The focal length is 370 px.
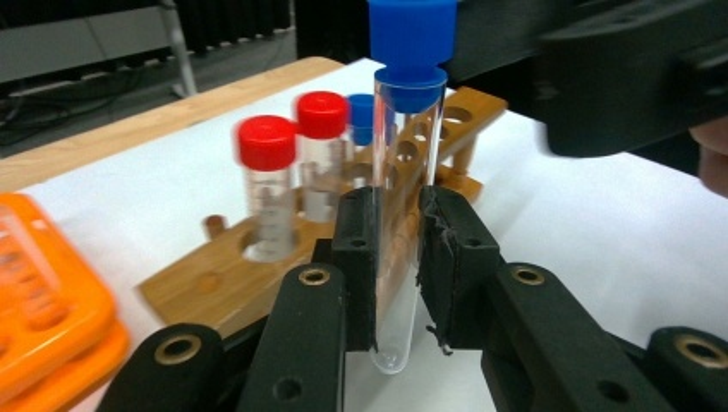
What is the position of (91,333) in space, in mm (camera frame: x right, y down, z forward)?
(-118, 55, 160)

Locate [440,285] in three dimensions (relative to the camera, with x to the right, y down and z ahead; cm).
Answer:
(1.7, 1.7, 8.1)

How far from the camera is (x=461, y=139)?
0.219 meters

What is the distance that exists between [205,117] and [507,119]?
1.123ft

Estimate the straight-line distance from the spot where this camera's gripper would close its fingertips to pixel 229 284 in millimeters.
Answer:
63

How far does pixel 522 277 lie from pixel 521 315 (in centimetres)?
1.4

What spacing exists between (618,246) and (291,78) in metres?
0.431

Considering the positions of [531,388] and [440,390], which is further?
[440,390]

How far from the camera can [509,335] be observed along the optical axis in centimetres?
6.3

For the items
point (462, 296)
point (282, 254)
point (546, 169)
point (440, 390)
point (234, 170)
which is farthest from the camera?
point (546, 169)

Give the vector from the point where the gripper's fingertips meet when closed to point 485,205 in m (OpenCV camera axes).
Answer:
(0.089, -0.009, 0.191)

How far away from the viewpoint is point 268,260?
0.141 metres

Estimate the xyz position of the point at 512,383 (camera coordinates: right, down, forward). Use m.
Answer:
(0.026, 0.031, 0.065)

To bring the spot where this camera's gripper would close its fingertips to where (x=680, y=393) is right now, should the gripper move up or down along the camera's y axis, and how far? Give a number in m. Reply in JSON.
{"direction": "down", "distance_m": 0.019}

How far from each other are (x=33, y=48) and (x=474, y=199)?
1635 mm

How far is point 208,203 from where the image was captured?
0.288 meters

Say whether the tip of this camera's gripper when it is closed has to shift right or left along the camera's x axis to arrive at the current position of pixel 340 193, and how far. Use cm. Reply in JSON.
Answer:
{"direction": "left", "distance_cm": 2.0}

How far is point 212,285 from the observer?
0.130 metres

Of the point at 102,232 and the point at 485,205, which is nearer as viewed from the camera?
the point at 102,232

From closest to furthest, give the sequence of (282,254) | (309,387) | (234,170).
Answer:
(309,387), (282,254), (234,170)

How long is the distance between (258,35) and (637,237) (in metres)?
2.468

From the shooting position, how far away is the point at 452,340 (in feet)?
0.265

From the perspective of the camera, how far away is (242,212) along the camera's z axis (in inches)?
11.15

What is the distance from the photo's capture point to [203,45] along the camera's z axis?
6.796ft

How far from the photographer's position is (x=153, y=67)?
1.948 m

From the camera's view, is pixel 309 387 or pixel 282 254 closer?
pixel 309 387

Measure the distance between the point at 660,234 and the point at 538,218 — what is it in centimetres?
9.4
